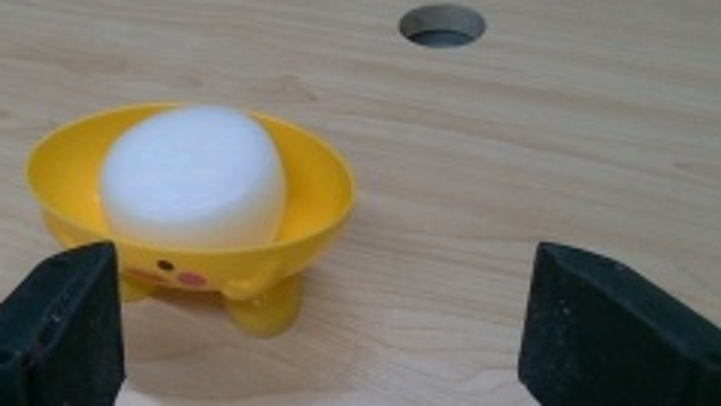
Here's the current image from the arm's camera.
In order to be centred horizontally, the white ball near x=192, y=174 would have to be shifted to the right.
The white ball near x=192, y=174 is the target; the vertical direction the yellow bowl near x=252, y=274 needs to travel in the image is up.
